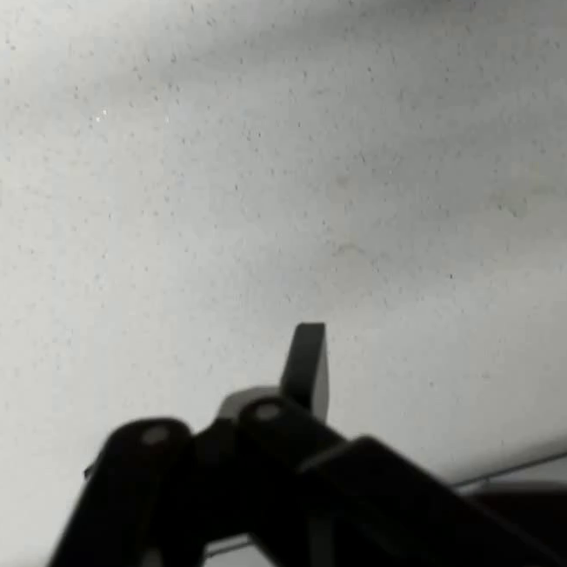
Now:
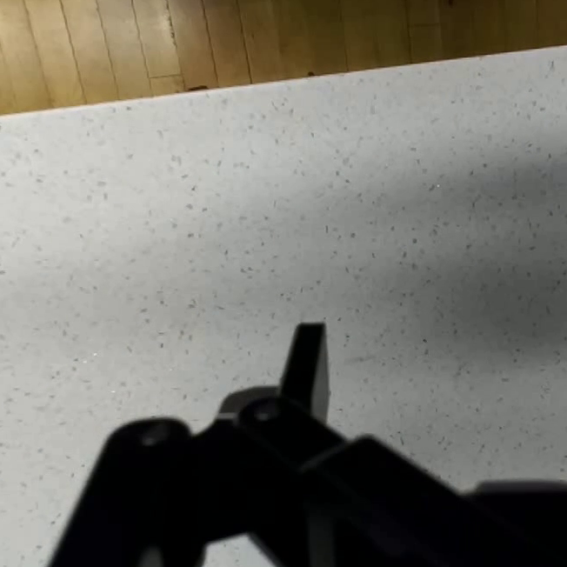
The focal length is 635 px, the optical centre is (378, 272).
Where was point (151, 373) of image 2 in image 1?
[153, 125]
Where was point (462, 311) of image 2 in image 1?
[397, 41]
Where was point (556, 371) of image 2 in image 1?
[482, 87]
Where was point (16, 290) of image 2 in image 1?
[29, 64]
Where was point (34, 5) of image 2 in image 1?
out of view
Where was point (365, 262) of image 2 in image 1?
[310, 5]
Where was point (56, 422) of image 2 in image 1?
[87, 174]
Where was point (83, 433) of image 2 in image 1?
[110, 181]
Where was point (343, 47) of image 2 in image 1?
out of view
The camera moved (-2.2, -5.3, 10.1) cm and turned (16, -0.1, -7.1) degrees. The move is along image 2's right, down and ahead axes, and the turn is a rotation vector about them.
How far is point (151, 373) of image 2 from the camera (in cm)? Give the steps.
In image 1: (153, 125)
Lens distortion: small
Corrected for the turn = (153, 125) rotated by (-16, 0.1, 7.1) degrees = (169, 279)
Parallax in y = 279 - 373 = -94 px
Pixels from centre = 279 - 272 = 7 px
Depth = (focal length · move down - pixels from centre · move ahead) / parallax = (635 · (-5.3) - 7 · 10.1) / (-94) = (-3365.5 - 70.7) / (-94) = -3436.2 / (-94) = 36.6 cm
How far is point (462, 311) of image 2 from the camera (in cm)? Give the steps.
In image 1: (397, 41)
Lens distortion: small
Corrected for the turn = (397, 41) rotated by (-16, 0.1, 7.1) degrees = (413, 231)
Parallax in y = 231 - 311 = -80 px
Pixels from centre = 231 - 272 = -41 px
Depth = (focal length · move down - pixels from centre · move ahead) / parallax = (635 · (-5.3) - (-41) · 10.1) / (-80) = (-3365.5 - (-414.1)) / (-80) = -2951.4 / (-80) = 36.9 cm
